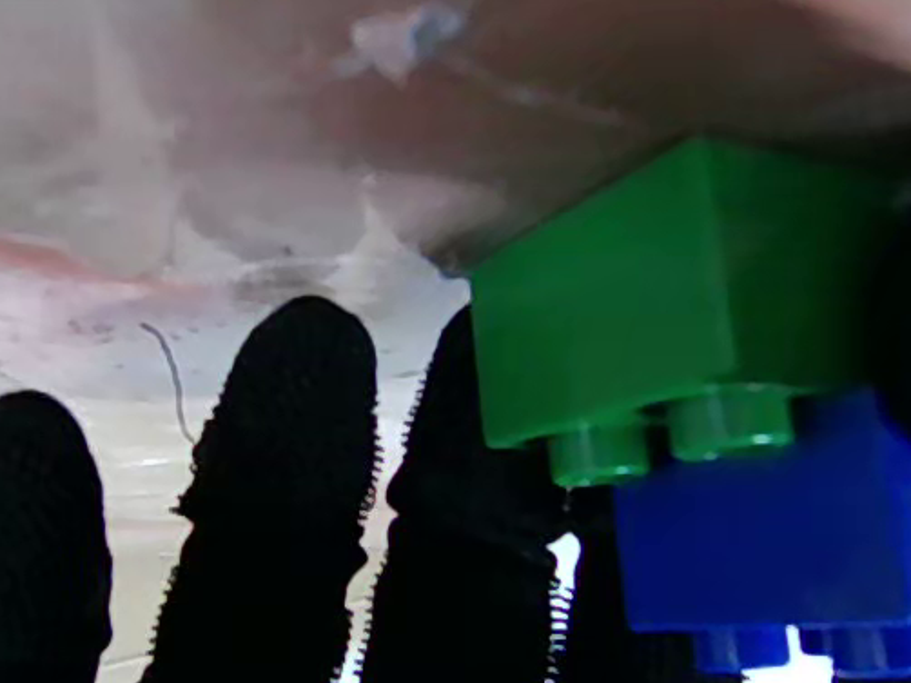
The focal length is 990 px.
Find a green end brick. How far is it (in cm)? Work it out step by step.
Pixel: (668, 306)
Edges: (477, 346), (863, 268)
Size in the image = √((863 − 477)² + (346 − 268)²) = 394 px
Actual size ≈ 3.3 cm
Depth = focal length × actual size / size in the image = 990 × 3.3 / 394 = 8.3 cm
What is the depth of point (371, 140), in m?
0.07
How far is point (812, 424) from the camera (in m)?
0.08
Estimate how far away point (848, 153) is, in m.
0.08
